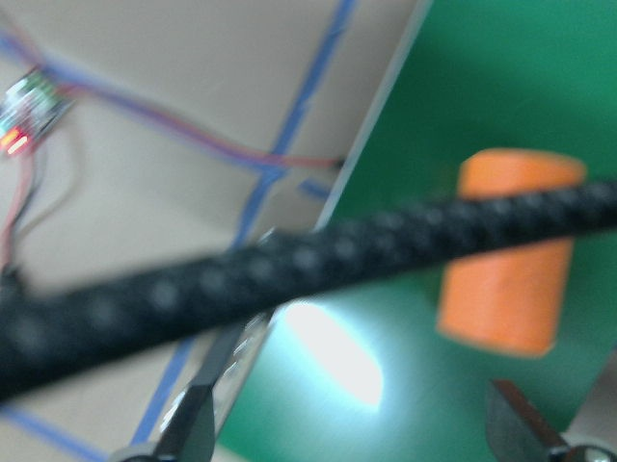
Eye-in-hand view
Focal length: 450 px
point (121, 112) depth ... 29.8 centimetres
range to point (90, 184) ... 30.1 centimetres
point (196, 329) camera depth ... 15.9 centimetres
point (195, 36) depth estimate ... 29.3 centimetres
